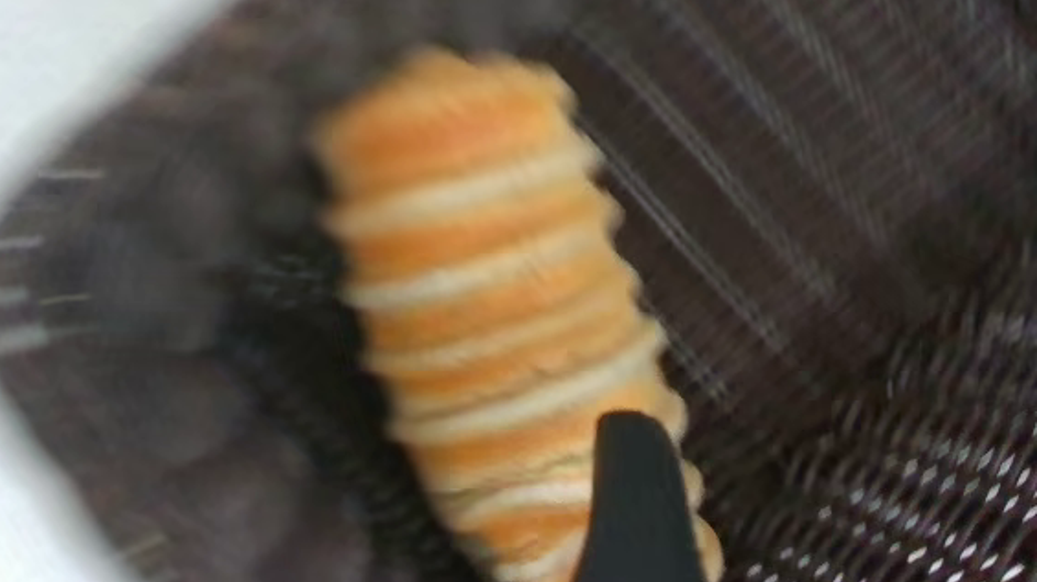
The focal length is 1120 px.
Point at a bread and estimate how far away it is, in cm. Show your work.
Location: (492, 289)
Opposite edges: (388, 387), (636, 300)
Size in pixels = sqrt((636 - 388)^2 + (387 - 300)^2) = 263 px
Physical size: about 6.5 cm
Depth = focal length * physical size / size in pixels = 1120 * 6.5 / 263 = 27.7 cm
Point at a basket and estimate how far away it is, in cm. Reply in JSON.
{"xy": [777, 21], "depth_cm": 34.6}
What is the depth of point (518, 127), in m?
0.274
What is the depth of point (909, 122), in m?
0.349
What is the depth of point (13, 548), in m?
0.298
